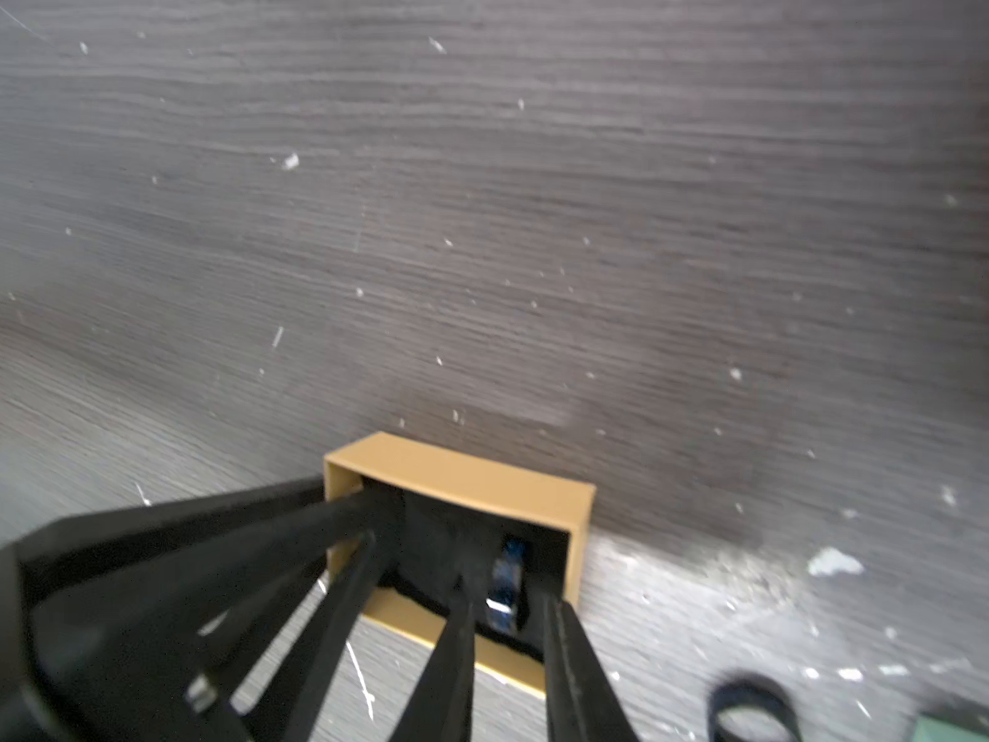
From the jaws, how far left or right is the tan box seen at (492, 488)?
0.9 cm left
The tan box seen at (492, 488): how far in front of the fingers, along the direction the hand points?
approx. 2.9 cm
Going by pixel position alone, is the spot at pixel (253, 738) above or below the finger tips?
below
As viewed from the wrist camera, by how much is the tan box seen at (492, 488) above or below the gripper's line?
1.1 cm up
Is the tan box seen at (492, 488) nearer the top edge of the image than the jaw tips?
yes
